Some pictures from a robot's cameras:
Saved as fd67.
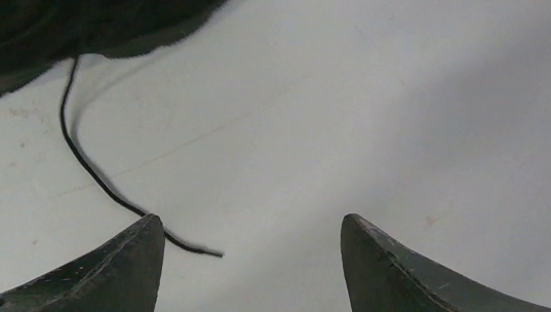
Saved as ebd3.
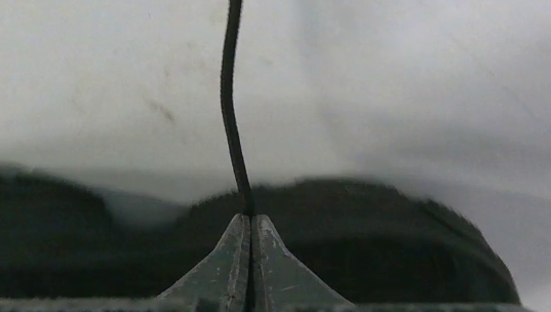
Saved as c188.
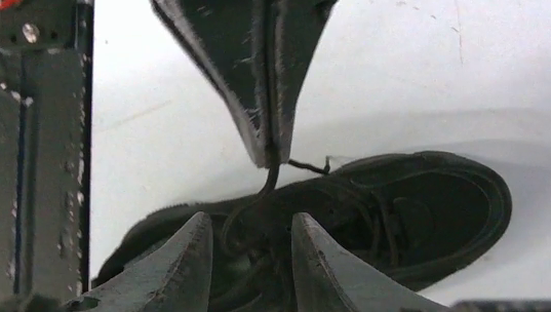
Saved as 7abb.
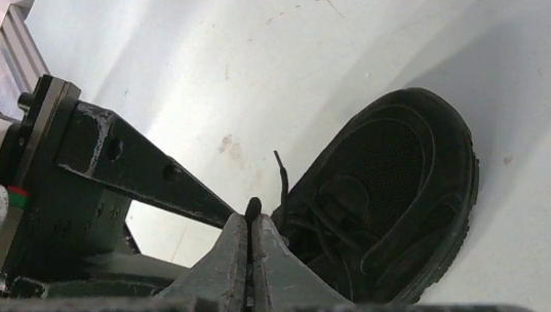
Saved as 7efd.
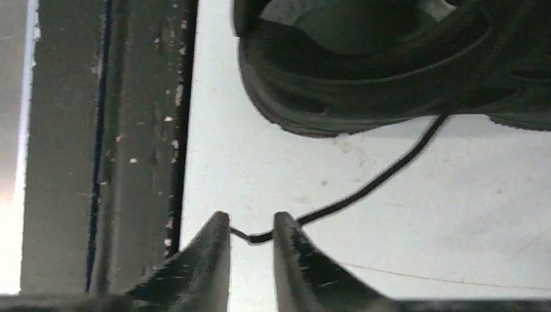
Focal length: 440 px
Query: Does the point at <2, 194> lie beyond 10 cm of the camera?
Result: yes
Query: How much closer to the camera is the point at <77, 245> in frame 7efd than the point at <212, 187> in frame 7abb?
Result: 9.8 cm
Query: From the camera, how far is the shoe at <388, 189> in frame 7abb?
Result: 24.5 cm
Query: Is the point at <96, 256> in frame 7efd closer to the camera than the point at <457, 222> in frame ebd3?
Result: no
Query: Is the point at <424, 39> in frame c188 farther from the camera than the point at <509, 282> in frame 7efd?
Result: yes
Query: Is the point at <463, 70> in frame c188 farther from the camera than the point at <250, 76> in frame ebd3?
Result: yes
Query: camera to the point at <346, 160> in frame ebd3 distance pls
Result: 19.1 cm
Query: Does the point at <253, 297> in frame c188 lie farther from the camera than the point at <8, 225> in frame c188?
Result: no
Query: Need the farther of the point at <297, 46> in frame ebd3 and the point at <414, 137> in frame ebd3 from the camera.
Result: the point at <414, 137> in frame ebd3
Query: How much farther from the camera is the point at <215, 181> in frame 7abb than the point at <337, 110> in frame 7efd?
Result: 18.5 cm
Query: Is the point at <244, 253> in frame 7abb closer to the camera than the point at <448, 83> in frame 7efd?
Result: yes
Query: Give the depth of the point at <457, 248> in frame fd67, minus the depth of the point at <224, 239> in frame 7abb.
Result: 38.3 cm
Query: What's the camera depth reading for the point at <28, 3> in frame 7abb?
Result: 64.8 cm
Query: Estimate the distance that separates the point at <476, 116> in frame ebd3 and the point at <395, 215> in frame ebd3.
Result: 5.1 cm
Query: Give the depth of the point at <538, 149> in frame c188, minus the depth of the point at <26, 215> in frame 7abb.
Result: 20.3 cm
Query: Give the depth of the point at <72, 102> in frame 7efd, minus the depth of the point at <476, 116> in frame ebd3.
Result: 13.0 cm
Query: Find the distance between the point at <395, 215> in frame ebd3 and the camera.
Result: 18.4 cm
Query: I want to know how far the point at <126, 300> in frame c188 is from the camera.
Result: 7.7 cm
